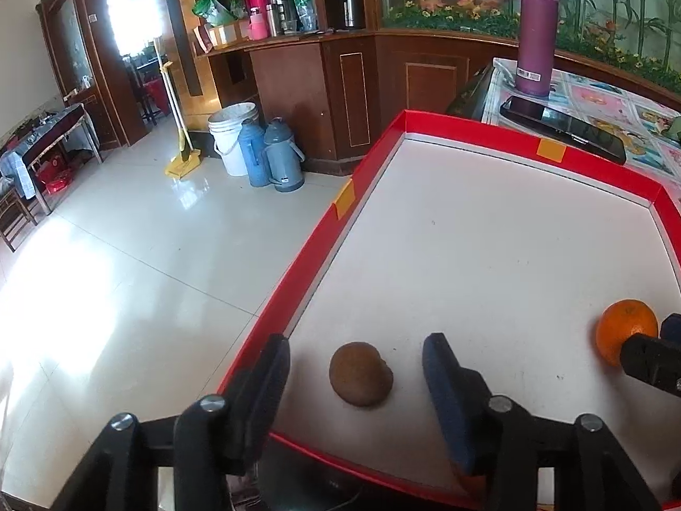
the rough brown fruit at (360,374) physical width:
2.3 centimetres
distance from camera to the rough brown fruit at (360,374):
11.7 centimetres
